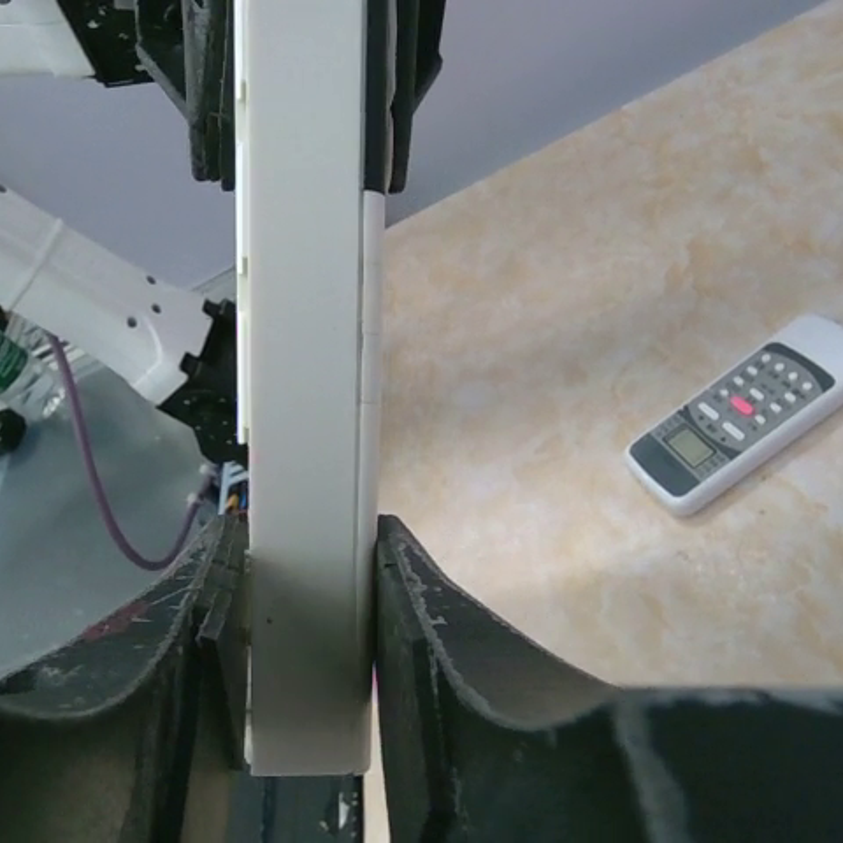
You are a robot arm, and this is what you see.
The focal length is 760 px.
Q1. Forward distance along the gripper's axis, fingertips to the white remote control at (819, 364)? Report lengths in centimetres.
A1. About 20.2 cm.

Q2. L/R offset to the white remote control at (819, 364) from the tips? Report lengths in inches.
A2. 10.4 in to the right.

